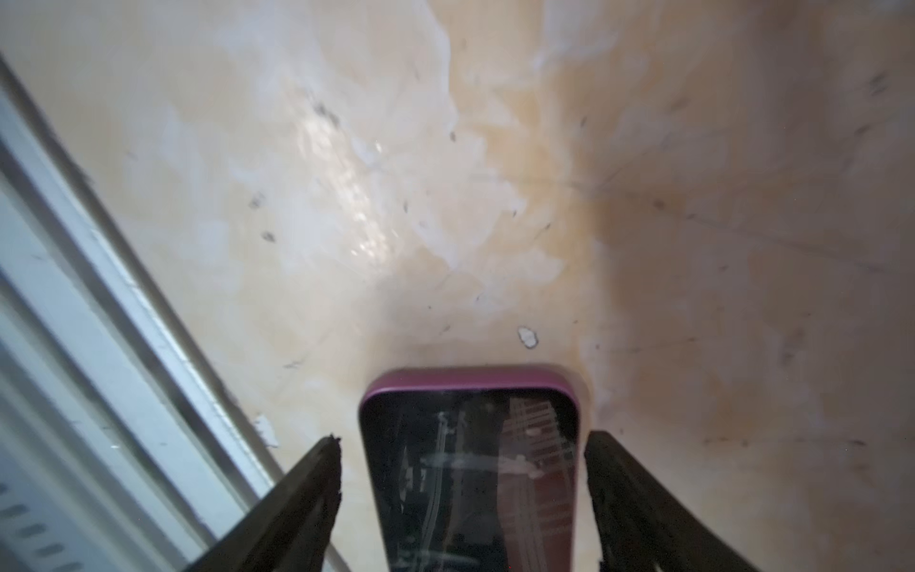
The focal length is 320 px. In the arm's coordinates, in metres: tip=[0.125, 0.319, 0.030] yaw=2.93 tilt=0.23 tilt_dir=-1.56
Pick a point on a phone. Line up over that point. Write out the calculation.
Phone: at (471, 471)
Spot straight below the gripper: (460, 437)
Gap right in the image ≈ 0.003 m
Gap up in the image ≈ -0.013 m
Image right, in the arm's axes = (cos(yaw), sin(yaw)) = (cos(2.93), sin(2.93)) = (-0.978, 0.210)
Image up, in the arm's axes = (-sin(yaw), cos(yaw)) = (-0.210, -0.978)
Move = gap right × image right + gap up × image up = 0.003 × (-0.978, 0.210) + (-0.013) × (-0.210, -0.978) = (0.000, 0.013) m
Goal = tip + move = (0.125, 0.319) + (0.000, 0.013) = (0.125, 0.332) m
Distance to move = √(0.000² + 0.013²) = 0.013 m
Lined up before moving (within 0.02 m)? 0.013 < 0.02, so yes
